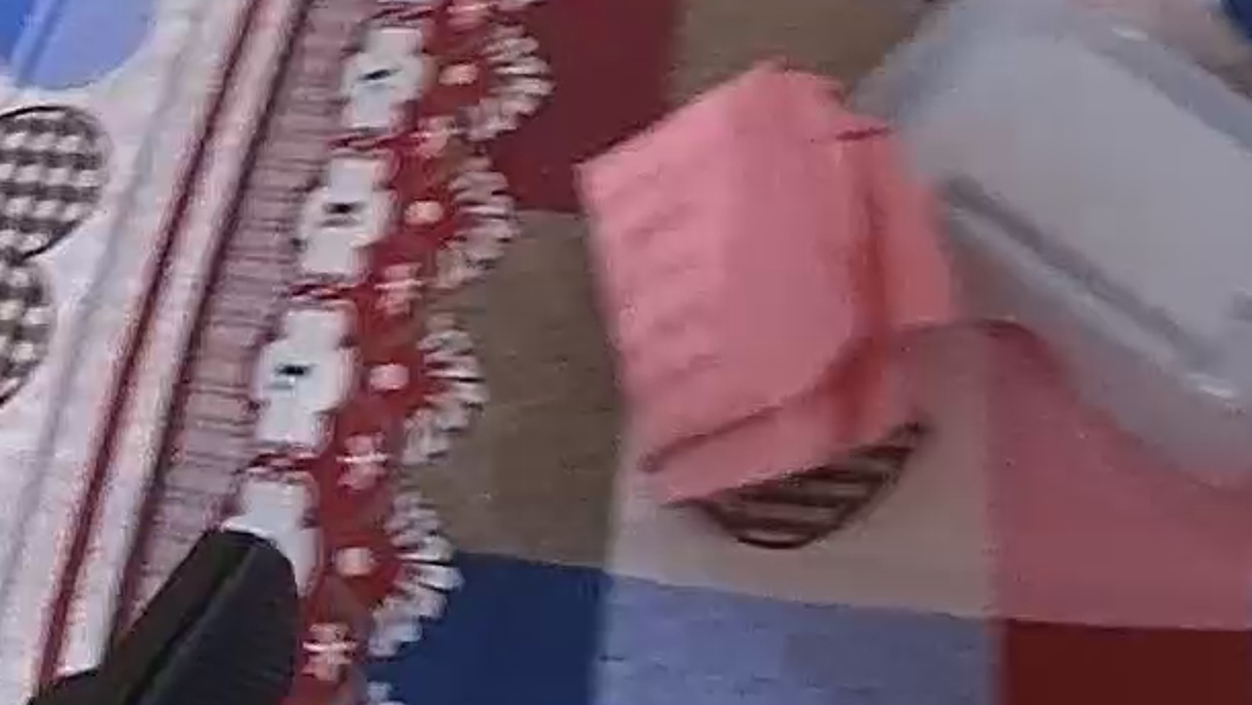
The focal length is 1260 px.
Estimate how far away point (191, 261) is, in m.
0.245
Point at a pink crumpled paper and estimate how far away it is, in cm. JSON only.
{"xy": [759, 302], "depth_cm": 23.4}
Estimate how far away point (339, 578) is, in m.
0.216
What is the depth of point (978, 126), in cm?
26.8
